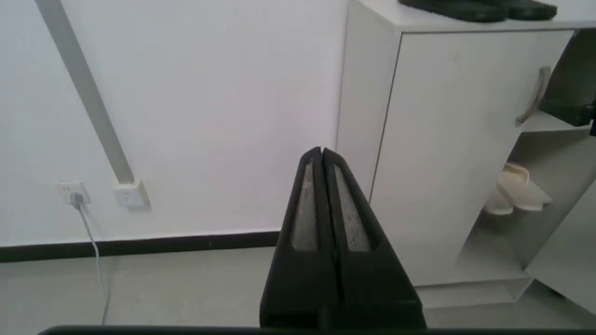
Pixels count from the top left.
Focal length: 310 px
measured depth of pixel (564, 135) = 66 centimetres
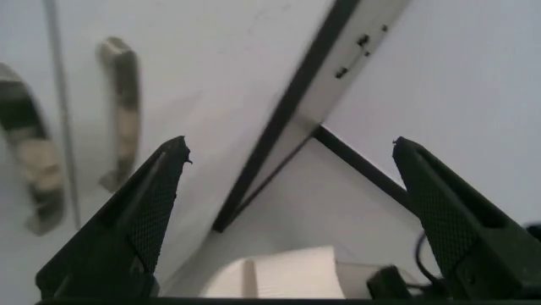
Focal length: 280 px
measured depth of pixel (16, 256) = 22 centimetres
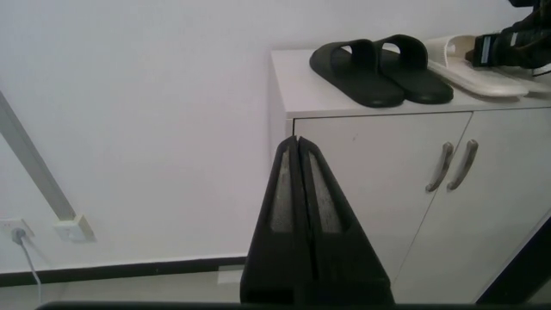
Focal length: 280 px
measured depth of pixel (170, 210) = 78 centimetres
